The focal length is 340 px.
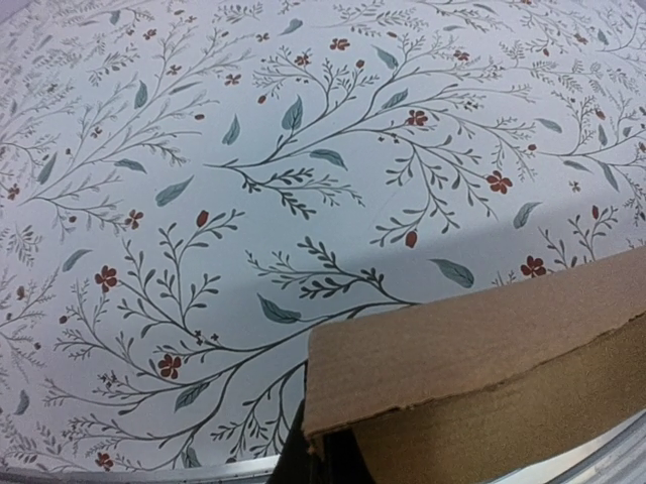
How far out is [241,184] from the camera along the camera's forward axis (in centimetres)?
22.0

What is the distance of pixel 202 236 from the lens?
211 millimetres

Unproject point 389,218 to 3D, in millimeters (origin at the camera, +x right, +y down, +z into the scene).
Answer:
(42, -11, 208)

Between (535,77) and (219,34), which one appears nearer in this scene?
(535,77)

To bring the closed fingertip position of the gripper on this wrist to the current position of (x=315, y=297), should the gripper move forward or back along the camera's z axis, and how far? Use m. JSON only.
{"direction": "forward", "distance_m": 0.103}

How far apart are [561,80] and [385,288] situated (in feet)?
0.846

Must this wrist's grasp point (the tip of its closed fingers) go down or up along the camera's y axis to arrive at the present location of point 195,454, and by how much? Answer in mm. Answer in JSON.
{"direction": "down", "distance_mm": 78}

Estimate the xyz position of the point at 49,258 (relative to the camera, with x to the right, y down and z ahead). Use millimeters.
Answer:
(-212, 17, 213)

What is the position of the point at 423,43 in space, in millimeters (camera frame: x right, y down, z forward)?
(88, -165, 254)

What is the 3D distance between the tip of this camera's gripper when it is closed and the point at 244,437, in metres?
0.111

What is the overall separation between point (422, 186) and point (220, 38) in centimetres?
22.1

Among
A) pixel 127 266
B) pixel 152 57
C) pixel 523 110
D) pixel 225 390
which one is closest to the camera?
pixel 225 390

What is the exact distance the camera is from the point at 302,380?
0.597ft

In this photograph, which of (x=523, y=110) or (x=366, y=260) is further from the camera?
(x=523, y=110)

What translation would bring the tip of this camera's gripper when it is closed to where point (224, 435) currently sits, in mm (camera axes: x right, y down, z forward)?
(-56, 63, 81)

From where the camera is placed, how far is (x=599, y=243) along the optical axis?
19.5cm

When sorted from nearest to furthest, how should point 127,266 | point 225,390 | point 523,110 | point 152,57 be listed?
point 225,390
point 127,266
point 523,110
point 152,57

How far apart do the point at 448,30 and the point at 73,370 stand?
41.0 centimetres

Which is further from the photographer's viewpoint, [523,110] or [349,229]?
[523,110]

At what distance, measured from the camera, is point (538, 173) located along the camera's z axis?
0.213 m

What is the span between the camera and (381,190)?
0.214 metres

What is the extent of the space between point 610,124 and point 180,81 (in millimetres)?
385

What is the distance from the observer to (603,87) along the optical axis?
0.784 feet

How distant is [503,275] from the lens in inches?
7.62

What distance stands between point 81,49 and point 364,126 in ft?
1.115

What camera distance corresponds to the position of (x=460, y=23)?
26.3 centimetres

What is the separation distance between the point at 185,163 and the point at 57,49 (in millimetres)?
302
